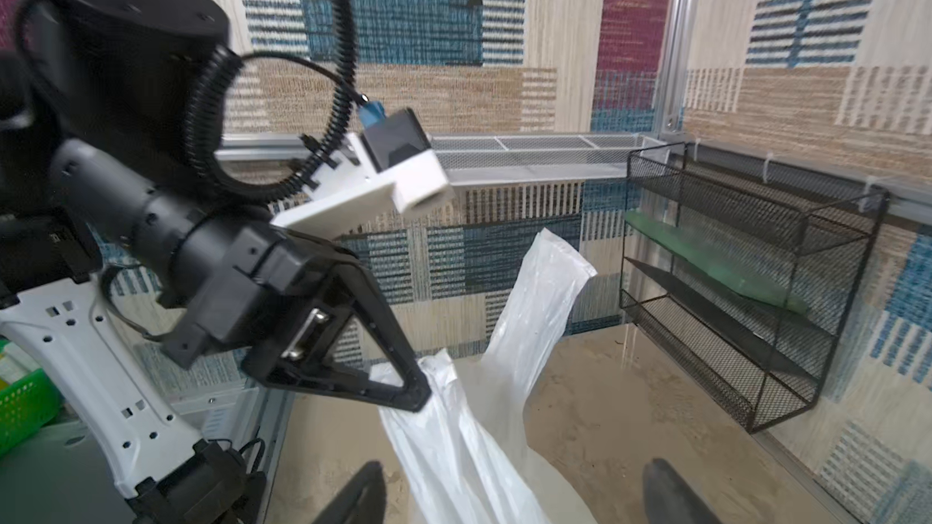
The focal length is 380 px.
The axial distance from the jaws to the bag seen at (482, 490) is 6.7cm.
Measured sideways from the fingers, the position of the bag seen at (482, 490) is 1.8cm left.
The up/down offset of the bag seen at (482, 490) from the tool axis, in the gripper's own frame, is 9.6cm down.
